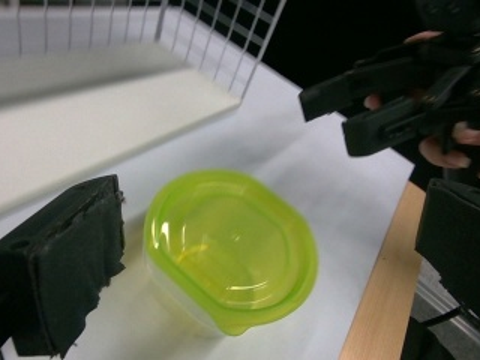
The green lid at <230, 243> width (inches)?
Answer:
3.9 in
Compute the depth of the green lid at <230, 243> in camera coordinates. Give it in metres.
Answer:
0.195 m
